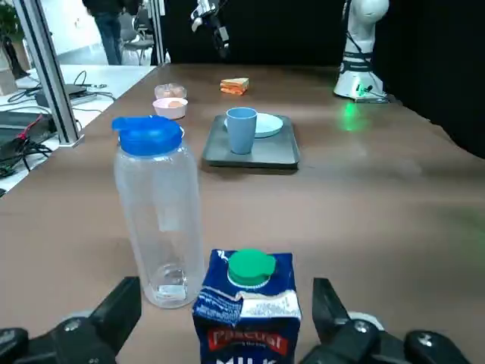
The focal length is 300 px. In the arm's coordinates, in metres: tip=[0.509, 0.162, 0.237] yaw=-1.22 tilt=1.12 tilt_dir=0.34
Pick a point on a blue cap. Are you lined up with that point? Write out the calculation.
Blue cap: at (145, 136)
Spot straight below the gripper: (230, 331)
Error right in the picture ~ -0.088 m
Error up in the picture ~ 0.159 m
Picture right, in the arm's axes = (cos(yaw), sin(yaw)) = (cos(-1.22), sin(-1.22)) = (0.344, -0.939)
Picture up, in the arm's axes = (-sin(yaw), cos(yaw)) = (0.939, 0.344)
Move = error right * picture right + error up * picture up = -0.088 * (0.344, -0.939) + 0.159 * (0.939, 0.344) = (0.119, 0.137) m
Goal = tip + move = (0.509, 0.162) + (0.119, 0.137) = (0.628, 0.299) m
Distance to move = sqrt(0.119**2 + 0.137**2) = 0.181 m
Lined up (within 0.02 m)? 0.181 >= 0.02, so no
